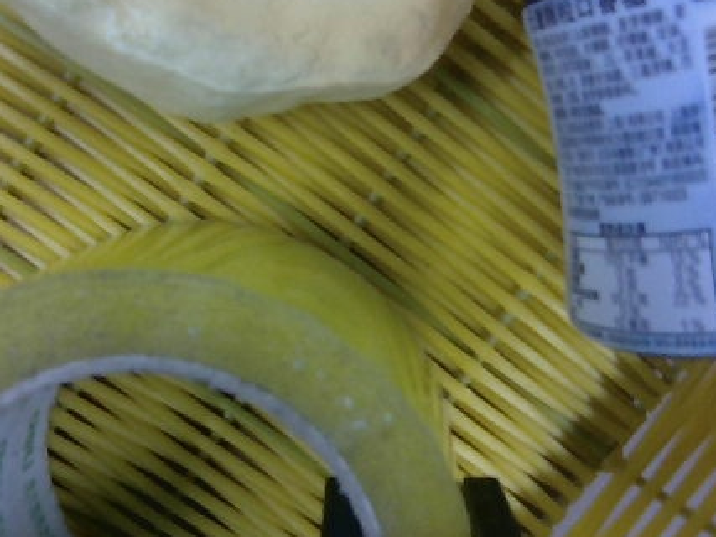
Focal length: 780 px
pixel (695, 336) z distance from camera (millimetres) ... 126
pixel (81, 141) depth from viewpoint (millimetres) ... 167
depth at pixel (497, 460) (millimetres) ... 182
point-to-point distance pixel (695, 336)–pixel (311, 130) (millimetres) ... 85
